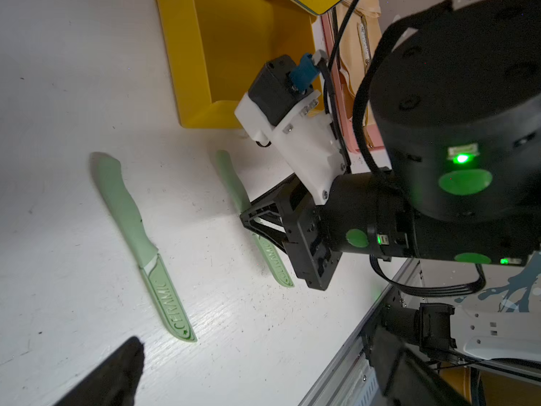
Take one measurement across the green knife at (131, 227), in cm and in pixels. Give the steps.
True span ≈ 16.5 cm
Endpoints: (99, 153), (180, 339)
Span in pixels = sqrt((180 - 99)^2 + (339 - 153)^2) = 203 px
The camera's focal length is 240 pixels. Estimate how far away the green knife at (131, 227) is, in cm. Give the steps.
Distance = focal length * true span / span in pixels = 240 * 16.5 / 203 = 19.5 cm
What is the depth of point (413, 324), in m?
0.467
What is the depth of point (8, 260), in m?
0.156
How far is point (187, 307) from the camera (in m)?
0.233
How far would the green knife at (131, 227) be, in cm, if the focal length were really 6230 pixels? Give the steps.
Distance = focal length * true span / span in pixels = 6230 * 16.5 / 203 = 506.4 cm
